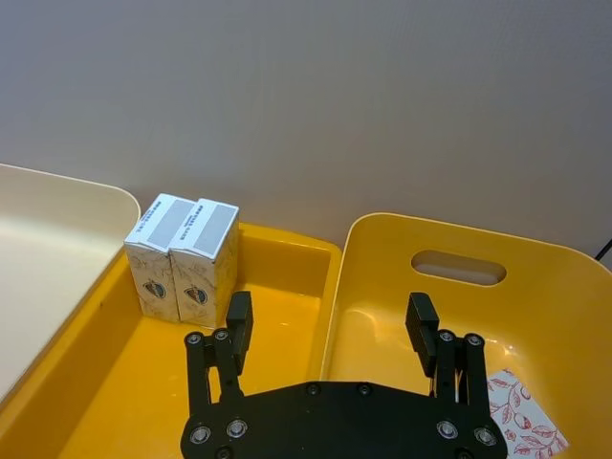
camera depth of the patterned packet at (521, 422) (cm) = 27.2
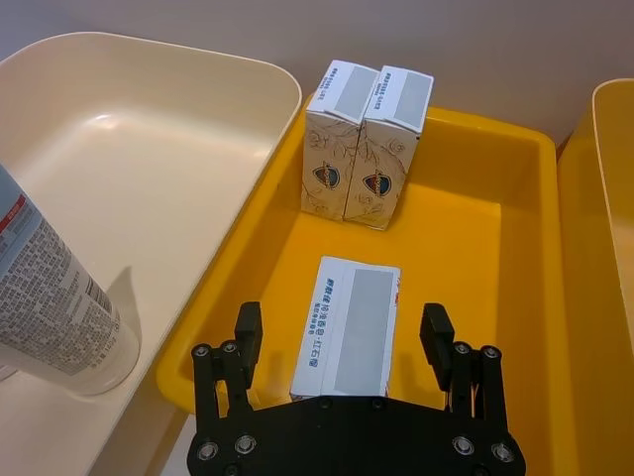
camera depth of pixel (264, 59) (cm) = 31.1
